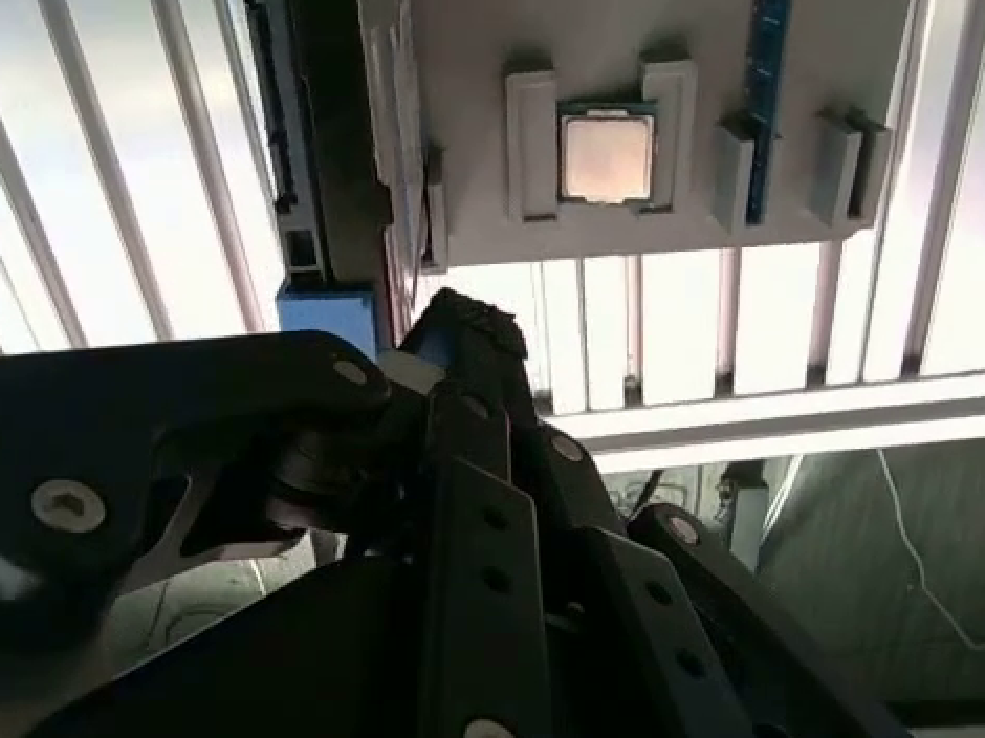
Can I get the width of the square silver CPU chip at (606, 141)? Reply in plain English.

Somewhere near 0.032 m.

